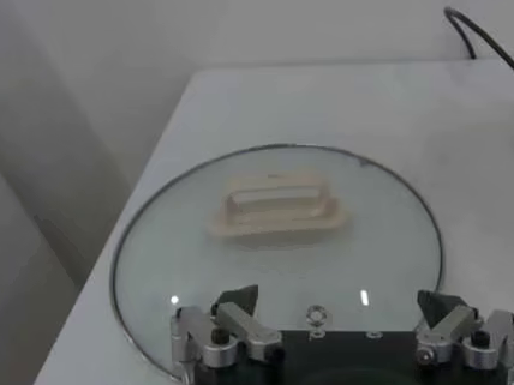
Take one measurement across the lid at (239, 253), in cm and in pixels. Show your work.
Real size ≈ 27.8 cm
Opposite edges: (111, 275), (434, 221)
Size in the image = √((434 - 111)² + (275 - 221)²) = 327 px
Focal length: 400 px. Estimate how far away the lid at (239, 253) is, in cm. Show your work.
Distance from the camera = focal length × real size / size in the image = 400 × 27.8 / 327 = 34.0 cm
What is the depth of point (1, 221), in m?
0.570
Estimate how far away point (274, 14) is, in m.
0.574
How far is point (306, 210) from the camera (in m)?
0.322
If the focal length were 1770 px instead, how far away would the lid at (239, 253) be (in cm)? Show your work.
Distance from the camera = focal length × real size / size in the image = 1770 × 27.8 / 327 = 150.5 cm
